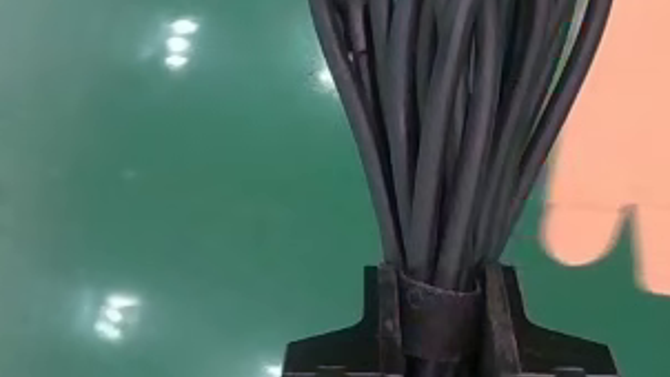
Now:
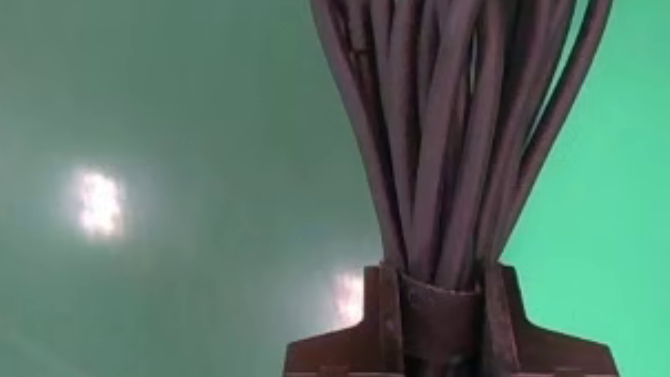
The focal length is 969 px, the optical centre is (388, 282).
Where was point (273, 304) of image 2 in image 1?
out of view
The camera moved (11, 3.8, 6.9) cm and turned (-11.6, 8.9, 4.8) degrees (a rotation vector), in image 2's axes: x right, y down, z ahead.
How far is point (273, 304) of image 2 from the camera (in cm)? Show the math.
Match in image 1: out of view, so can't triangulate
Depth by eye: about 51.6 cm
